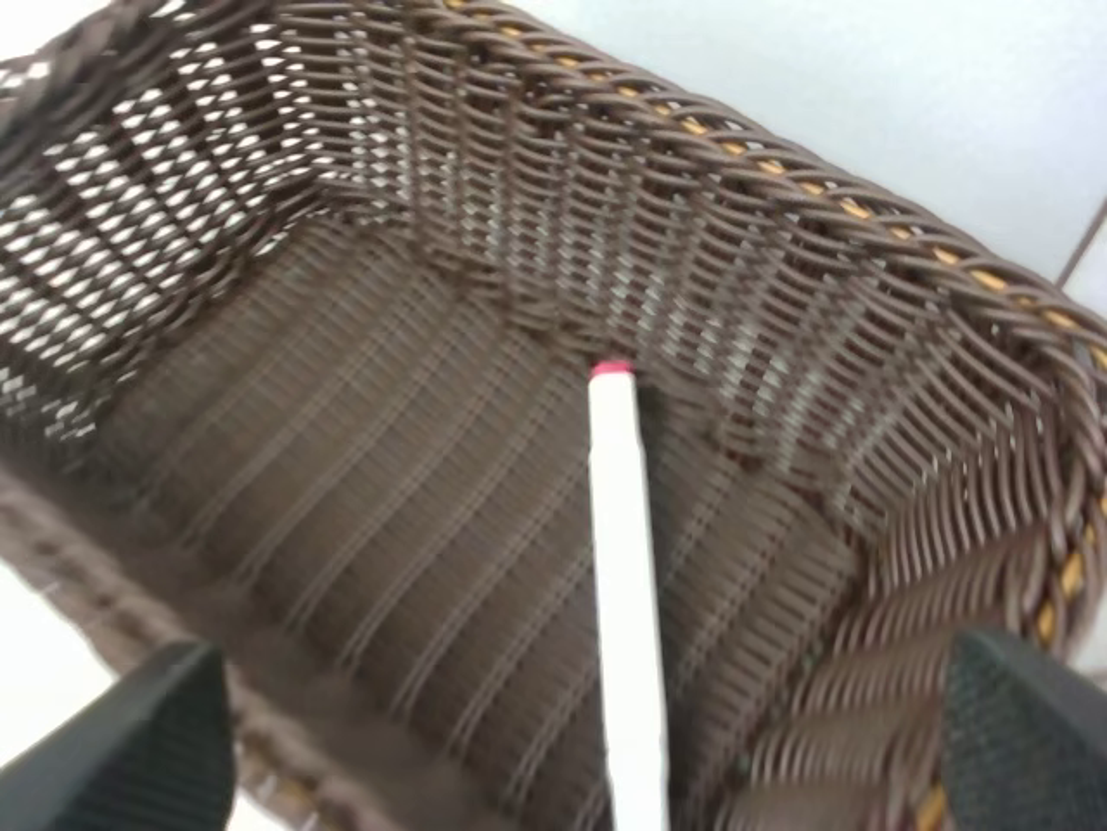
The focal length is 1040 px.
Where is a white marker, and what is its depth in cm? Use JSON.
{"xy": [627, 591], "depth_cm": 28.9}
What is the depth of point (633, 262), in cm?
29.4
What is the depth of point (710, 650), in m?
0.294
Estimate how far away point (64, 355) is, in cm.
31.8
